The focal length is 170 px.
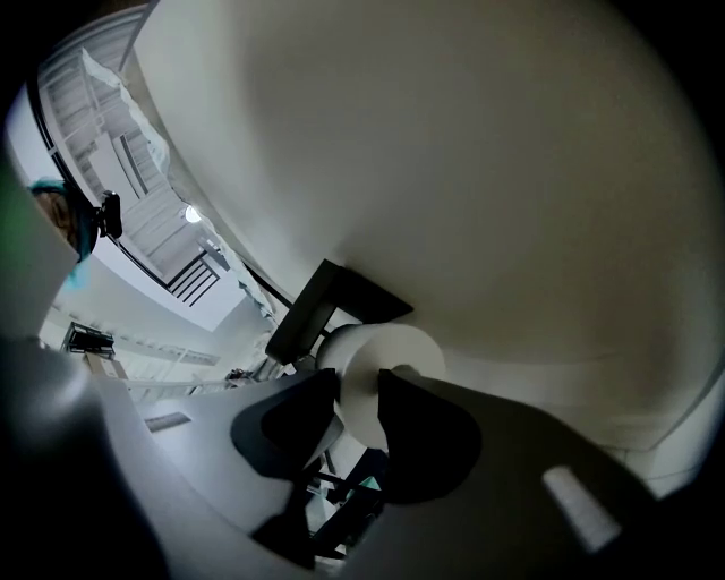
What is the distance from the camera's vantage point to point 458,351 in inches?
6.52

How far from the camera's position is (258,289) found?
0.781 m

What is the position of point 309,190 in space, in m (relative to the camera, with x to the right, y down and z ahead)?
(-0.031, -0.059, 0.096)

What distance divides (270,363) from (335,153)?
11.934 feet

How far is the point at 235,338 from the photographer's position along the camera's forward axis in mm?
2591

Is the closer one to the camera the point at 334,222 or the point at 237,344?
the point at 334,222

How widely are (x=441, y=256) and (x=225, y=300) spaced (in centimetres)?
301.1

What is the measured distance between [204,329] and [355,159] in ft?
9.599

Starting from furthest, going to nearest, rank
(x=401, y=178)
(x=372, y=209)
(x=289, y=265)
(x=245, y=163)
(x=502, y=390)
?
1. (x=289, y=265)
2. (x=502, y=390)
3. (x=245, y=163)
4. (x=372, y=209)
5. (x=401, y=178)

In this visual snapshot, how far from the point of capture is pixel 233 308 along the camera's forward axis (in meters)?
2.221

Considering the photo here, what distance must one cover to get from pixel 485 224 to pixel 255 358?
12.212ft

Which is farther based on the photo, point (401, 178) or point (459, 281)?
point (459, 281)

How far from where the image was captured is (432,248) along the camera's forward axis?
81 millimetres

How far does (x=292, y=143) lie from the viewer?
70 millimetres

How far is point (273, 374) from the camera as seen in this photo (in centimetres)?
283.7

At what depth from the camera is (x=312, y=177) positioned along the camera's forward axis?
85 mm

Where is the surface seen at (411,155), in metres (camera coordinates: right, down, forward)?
(0.018, -0.046, 0.050)
